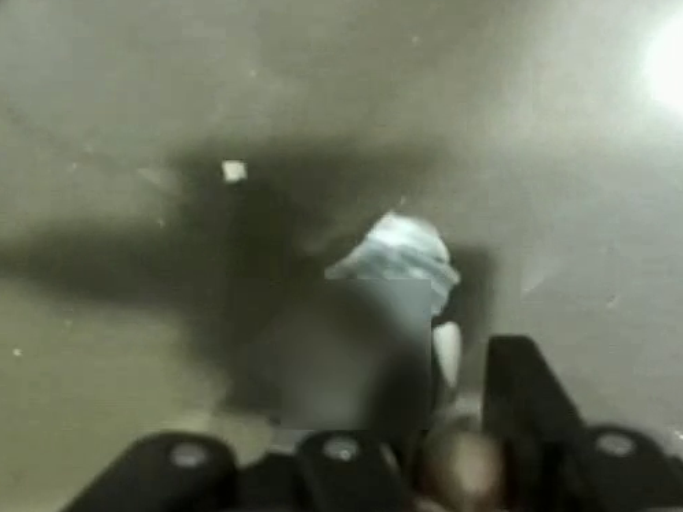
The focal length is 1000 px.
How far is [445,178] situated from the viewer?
18.8 cm

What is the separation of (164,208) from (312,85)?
0.04 meters

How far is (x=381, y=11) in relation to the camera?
17.8cm

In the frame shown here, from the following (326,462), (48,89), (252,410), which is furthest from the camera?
(252,410)

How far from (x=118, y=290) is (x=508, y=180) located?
7.6 centimetres

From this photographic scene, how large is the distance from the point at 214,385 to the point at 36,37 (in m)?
0.07

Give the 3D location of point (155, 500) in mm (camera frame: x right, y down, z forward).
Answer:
(-21, 28, 111)

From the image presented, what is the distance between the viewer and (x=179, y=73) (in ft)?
0.58

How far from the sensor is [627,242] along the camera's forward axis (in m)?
0.19

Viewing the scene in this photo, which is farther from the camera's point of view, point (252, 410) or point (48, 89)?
point (252, 410)

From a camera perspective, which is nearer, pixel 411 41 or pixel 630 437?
pixel 630 437

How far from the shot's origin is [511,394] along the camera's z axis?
15.7 cm

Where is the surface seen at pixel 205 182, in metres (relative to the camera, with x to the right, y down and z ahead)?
(-0.025, -0.013, 0.184)

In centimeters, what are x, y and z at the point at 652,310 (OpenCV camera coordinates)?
(6.0, 1.1, 19.9)

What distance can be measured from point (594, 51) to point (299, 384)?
0.08 metres

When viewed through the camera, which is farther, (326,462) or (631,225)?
(631,225)

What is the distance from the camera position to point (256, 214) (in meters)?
0.19

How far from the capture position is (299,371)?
0.643 feet

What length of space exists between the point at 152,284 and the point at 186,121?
3.2cm

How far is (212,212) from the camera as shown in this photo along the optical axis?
186 mm

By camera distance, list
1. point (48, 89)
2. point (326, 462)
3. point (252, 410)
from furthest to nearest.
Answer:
point (252, 410) > point (48, 89) > point (326, 462)

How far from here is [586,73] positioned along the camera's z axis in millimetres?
184
